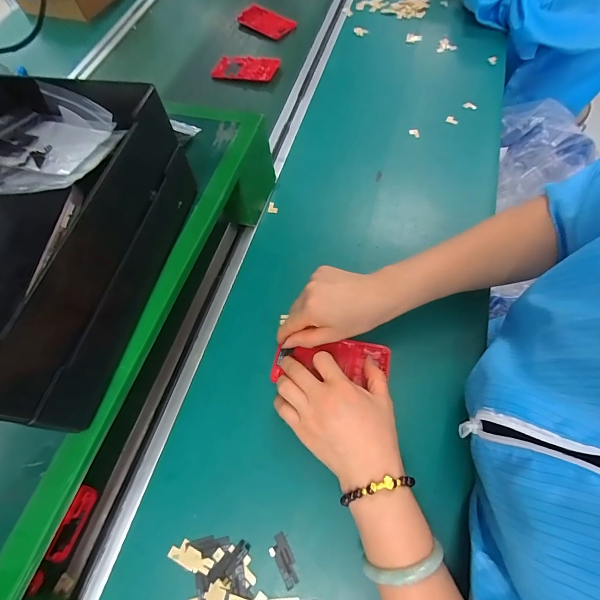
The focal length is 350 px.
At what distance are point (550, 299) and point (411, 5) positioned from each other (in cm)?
71.0

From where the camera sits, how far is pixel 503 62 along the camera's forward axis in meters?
0.654

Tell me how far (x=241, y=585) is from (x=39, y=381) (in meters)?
0.264

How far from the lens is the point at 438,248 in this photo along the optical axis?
1.149 ft

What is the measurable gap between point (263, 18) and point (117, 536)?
0.878m

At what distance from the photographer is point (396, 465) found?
0.289 m

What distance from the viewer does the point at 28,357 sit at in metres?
0.342

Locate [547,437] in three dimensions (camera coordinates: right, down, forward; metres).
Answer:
(0.138, 0.077, 0.196)

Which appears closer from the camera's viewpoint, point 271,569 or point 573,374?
point 573,374

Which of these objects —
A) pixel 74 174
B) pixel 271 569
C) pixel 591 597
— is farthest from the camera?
pixel 271 569

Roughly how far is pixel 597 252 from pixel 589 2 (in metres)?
0.610

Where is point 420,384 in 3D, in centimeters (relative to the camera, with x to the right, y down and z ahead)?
(12.9, 9.0, 37.6)

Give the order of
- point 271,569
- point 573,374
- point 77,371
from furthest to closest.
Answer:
1. point 77,371
2. point 271,569
3. point 573,374

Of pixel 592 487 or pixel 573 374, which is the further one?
pixel 573 374

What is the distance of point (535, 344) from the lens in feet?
0.861

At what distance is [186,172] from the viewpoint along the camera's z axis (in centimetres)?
35.5

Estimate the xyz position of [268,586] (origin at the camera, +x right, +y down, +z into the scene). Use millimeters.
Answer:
(-28, 247, 304)

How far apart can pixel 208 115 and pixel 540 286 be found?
407mm

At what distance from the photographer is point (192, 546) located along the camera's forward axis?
12.59 inches

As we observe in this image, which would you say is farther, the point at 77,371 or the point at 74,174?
the point at 77,371

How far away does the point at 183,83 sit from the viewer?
0.839m

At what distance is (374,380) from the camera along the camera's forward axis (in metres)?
0.345

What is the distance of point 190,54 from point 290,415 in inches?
34.17
